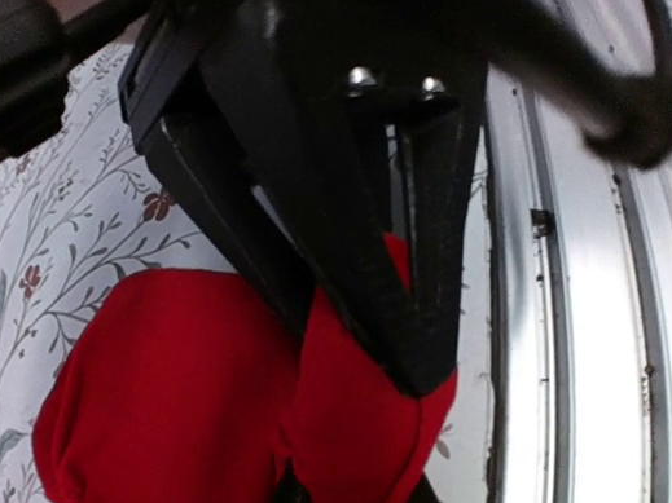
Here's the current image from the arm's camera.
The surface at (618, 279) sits 4.3 inches from the camera.
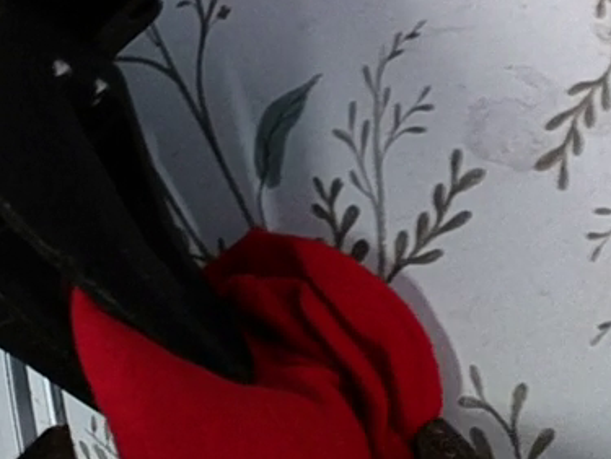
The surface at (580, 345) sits 3.8 inches from the camera.
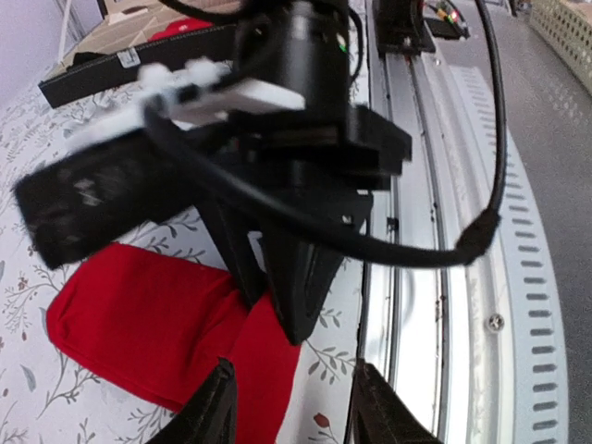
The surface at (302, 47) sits 4.4 inches from the camera.
